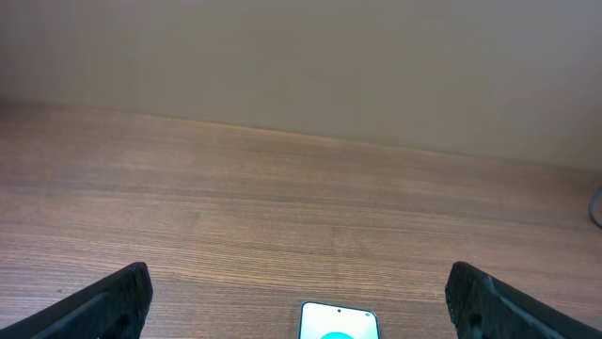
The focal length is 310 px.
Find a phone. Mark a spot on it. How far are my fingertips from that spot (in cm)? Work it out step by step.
Where the fingertips would meet: at (298, 278), depth ≈ 9.5 cm
Phone: at (331, 321), depth ≈ 26.4 cm
Forward = object depth - fingertip depth = 26.4 - 9.5 = 16.9 cm
Right of the fingertips ≈ 2.7 cm
Down from the fingertips ≈ 9.8 cm
Distance = √(forward² + right² + down²) = √(16.9² + 2.7² + 9.8²) = 19.7 cm
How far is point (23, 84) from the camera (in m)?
0.569
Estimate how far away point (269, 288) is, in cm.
29.3
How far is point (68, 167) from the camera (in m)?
0.410
